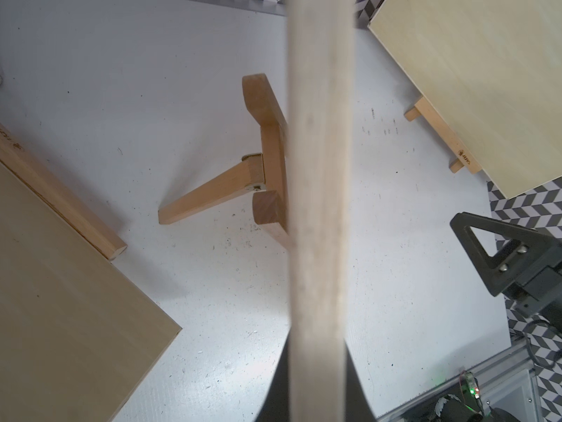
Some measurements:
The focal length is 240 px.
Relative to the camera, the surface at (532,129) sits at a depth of 0.401 metres.
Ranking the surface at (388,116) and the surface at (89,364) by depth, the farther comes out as the surface at (388,116).
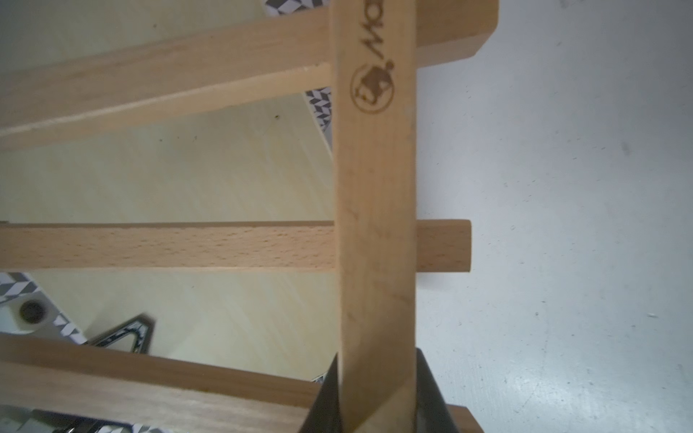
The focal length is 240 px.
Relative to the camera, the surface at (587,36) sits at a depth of 0.177 metres.
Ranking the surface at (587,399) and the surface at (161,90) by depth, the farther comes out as the surface at (587,399).
